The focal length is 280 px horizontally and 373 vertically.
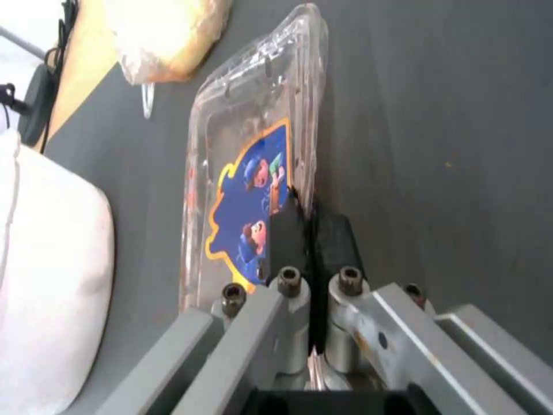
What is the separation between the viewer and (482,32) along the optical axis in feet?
0.411

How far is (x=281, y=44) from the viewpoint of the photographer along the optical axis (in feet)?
0.538

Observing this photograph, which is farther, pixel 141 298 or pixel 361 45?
pixel 141 298

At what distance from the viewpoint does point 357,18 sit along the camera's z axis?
16.6 centimetres

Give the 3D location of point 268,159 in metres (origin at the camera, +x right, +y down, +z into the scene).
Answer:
(-0.005, -0.019, 0.156)

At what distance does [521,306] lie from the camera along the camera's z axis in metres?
0.100

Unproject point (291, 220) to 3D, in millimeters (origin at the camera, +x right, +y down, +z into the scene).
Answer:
(6, 4, 118)

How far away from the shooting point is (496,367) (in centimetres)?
6.4

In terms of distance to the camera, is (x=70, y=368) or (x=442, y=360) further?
(x=70, y=368)

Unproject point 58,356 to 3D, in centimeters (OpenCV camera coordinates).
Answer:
(-18.4, 9.4, 23.2)

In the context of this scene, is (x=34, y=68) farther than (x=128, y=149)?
Yes

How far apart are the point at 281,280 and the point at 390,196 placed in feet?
0.240

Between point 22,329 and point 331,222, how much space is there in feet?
0.786

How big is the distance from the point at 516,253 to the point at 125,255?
29.1 cm

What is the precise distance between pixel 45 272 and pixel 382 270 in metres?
0.255

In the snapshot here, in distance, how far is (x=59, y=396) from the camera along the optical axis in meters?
0.247

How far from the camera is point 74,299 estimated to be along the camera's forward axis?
0.788 feet

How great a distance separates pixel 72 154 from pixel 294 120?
1.435 feet

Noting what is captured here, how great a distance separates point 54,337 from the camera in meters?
0.227

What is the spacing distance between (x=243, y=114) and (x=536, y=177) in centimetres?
14.1

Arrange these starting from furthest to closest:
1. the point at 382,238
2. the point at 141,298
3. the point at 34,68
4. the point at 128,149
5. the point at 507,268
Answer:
the point at 34,68
the point at 128,149
the point at 141,298
the point at 382,238
the point at 507,268

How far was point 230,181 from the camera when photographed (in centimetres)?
17.1

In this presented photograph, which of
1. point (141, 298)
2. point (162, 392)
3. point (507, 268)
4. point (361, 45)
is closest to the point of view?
point (162, 392)
